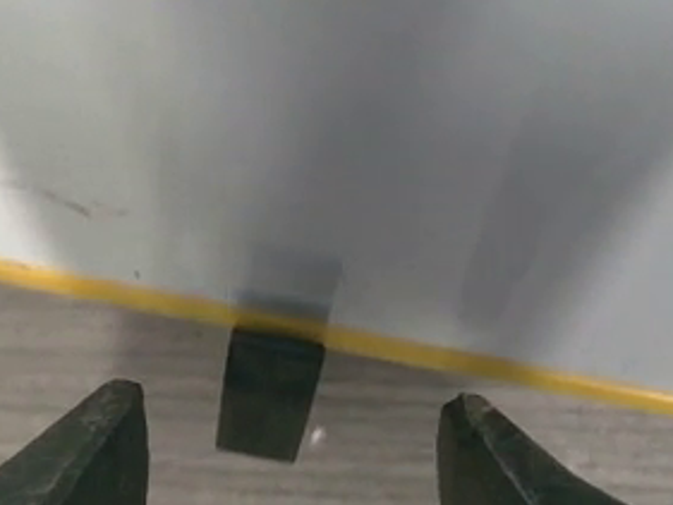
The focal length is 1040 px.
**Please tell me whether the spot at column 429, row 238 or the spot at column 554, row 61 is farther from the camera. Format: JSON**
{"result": "spot at column 429, row 238"}

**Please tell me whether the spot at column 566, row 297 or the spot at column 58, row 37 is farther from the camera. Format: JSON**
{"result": "spot at column 566, row 297"}

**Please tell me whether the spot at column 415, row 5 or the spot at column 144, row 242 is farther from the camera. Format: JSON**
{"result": "spot at column 144, row 242"}

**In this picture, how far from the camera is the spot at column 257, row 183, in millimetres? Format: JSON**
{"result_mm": 116}

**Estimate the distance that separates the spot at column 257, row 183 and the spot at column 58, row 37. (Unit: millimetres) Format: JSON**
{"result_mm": 28}

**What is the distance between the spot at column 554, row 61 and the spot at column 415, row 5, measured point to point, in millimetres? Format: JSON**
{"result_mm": 14}

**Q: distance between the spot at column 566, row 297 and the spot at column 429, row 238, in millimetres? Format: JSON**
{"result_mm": 20}

